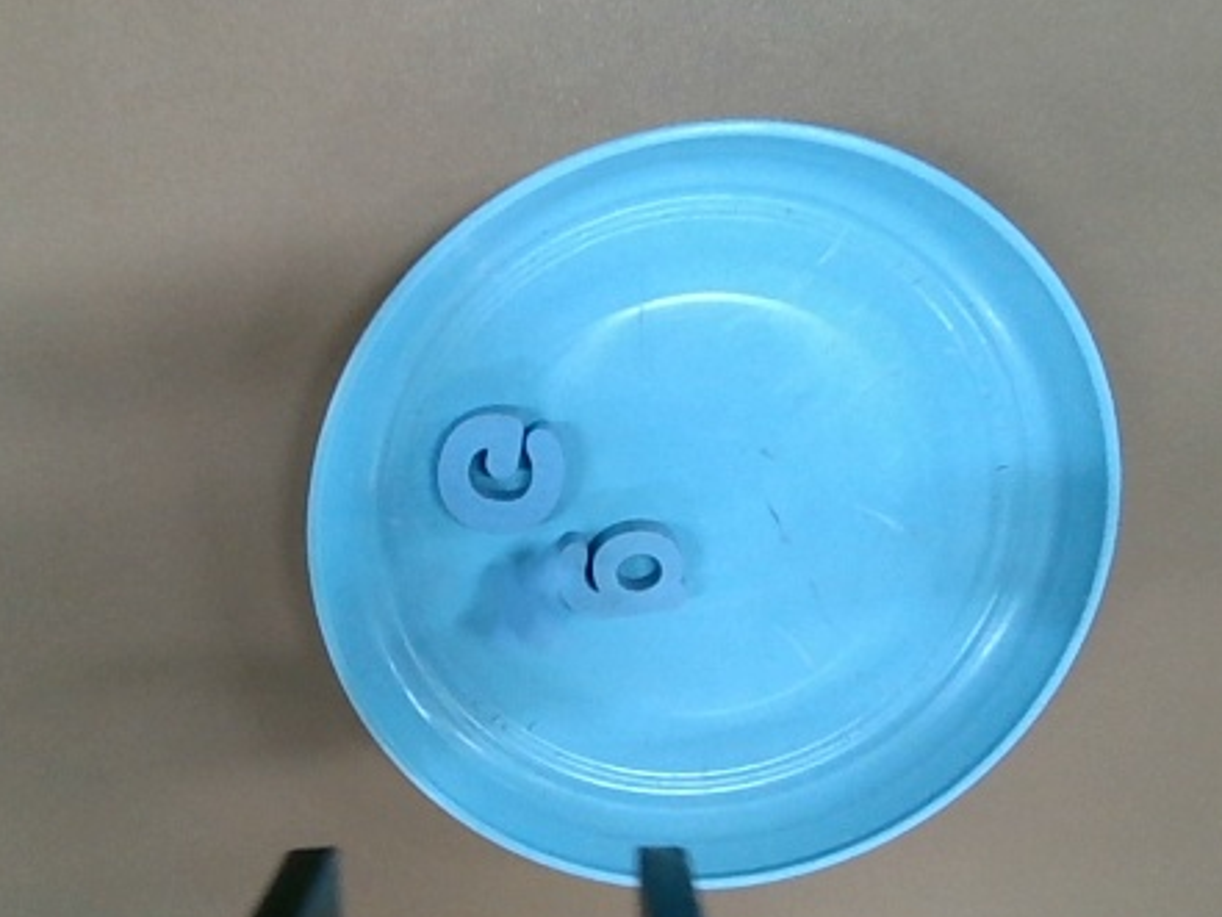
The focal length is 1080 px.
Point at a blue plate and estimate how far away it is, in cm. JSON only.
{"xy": [910, 400], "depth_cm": 27.1}
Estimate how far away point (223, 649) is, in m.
0.289
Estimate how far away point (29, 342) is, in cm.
26.0
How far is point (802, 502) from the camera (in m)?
0.279
